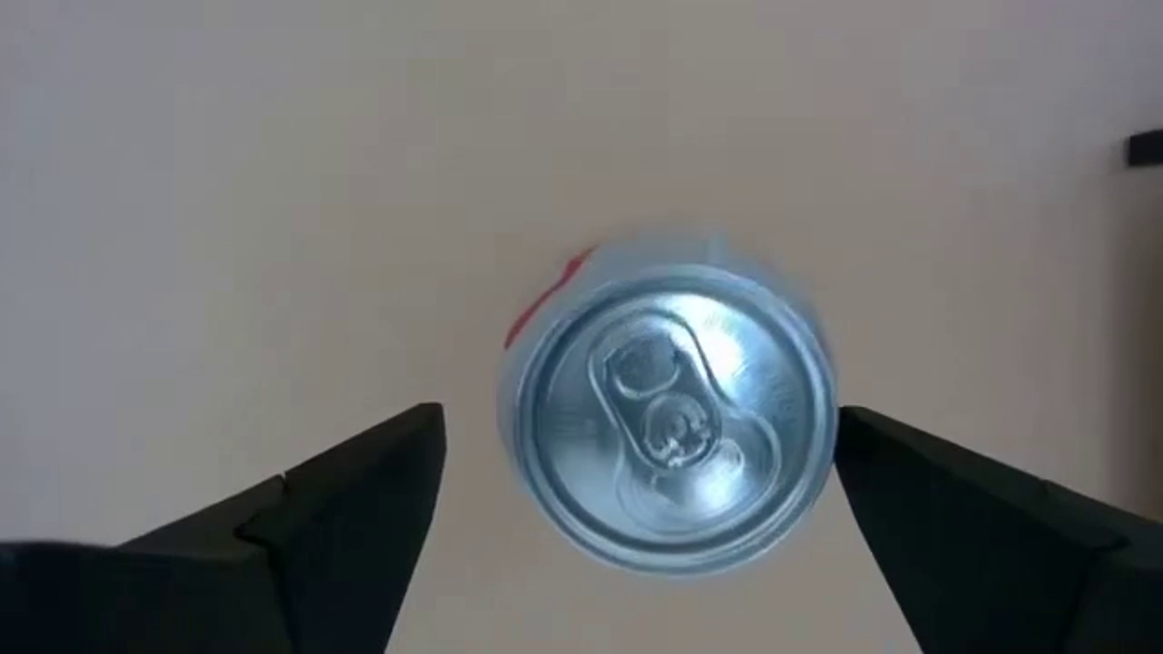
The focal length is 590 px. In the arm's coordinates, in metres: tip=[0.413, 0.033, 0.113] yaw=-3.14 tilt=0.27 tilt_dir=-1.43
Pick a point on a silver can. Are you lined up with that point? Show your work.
Silver can: pixel (671, 418)
Going straight down, the gripper lands at: (645, 429)
Gap right in the image: about 0.003 m
Gap up in the image: about 0.004 m
Image right, in the arm's axes = (cos(yaw), sin(yaw)) = (cos(-3.14), sin(-3.14)) = (-1.000, -0.002)
Image up, in the arm's axes = (-sin(yaw), cos(yaw)) = (0.002, -1.000)
Move = gap right * image right + gap up * image up = 0.003 * (-1.000, -0.002) + 0.004 * (0.002, -1.000) = (-0.003, -0.004) m
New position = tip + move = (0.413, 0.033) + (-0.003, -0.004) = (0.410, 0.029) m
Length of the move = sqrt((-0.003)^2 + (-0.004)^2) = 0.005 m
Lined up (within 0.02 m)? 0.005 < 0.02, so yes
